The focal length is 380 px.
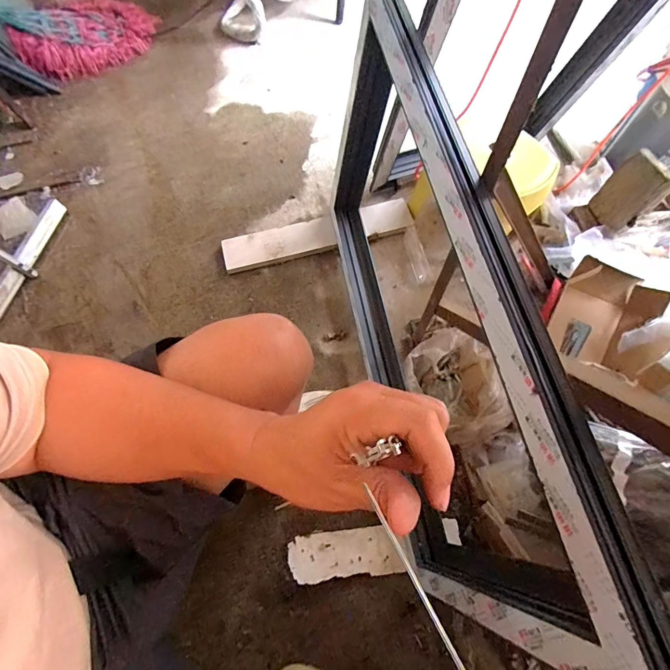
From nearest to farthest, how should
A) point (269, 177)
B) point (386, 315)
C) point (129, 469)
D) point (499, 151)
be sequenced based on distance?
1. point (129, 469)
2. point (499, 151)
3. point (386, 315)
4. point (269, 177)

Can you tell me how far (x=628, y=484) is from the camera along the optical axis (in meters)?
0.49

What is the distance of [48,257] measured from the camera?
107.4 cm

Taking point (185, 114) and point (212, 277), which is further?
point (185, 114)

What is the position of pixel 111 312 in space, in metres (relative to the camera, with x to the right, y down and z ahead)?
(-0.594, -0.059, 1.010)

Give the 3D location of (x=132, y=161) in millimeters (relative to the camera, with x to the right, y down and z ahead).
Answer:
(-635, -543, 1193)

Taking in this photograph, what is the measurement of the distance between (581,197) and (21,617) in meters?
1.34

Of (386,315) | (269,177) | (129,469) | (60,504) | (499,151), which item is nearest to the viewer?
(129,469)

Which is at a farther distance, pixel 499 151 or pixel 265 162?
pixel 265 162

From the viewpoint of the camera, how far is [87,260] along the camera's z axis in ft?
3.54

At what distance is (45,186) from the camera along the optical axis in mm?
1153

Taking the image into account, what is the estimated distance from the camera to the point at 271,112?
1279 millimetres

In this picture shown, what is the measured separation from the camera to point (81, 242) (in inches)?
43.43

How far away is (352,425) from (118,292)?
101.0cm

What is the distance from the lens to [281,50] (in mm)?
1395

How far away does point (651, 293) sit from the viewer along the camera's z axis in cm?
84.9

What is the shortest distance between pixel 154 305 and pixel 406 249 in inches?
27.46

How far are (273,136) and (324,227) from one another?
0.42 meters

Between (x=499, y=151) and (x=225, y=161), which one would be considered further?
(x=225, y=161)

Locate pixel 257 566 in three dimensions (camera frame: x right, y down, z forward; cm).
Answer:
(-15.6, 46.8, 76.8)

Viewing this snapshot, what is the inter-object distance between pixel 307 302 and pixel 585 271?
25.30 inches

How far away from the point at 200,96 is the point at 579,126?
1221 millimetres

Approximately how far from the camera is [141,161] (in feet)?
3.93
